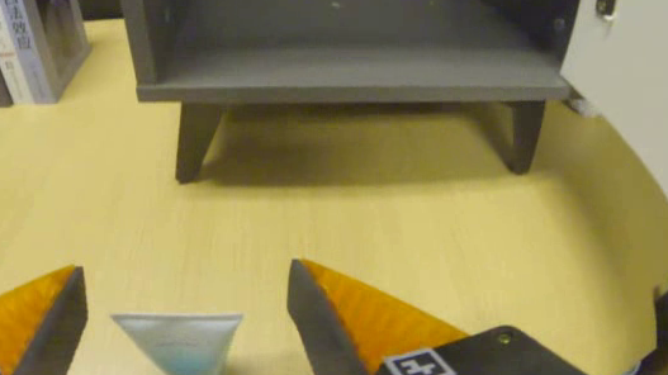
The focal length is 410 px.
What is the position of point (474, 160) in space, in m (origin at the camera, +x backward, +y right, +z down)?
(-0.439, 0.156, -0.027)

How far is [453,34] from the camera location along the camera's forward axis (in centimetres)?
37.9

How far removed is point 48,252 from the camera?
0.933 ft

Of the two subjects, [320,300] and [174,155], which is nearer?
[320,300]

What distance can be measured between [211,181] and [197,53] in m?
0.136

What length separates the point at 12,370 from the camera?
63 millimetres

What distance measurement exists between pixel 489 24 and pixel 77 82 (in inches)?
20.62

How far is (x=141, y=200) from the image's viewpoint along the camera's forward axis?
343 millimetres

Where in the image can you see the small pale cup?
[180, 347]

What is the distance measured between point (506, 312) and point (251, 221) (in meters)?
0.236

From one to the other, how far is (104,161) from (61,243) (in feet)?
0.384

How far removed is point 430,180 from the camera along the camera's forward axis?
1.344 ft

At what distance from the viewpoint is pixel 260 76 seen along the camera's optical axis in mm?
291

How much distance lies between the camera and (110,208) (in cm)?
33.0

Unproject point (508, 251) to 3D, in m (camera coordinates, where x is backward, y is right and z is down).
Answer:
(-0.354, 0.163, 0.071)

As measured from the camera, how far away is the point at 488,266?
0.341m

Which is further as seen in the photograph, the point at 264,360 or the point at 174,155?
the point at 174,155
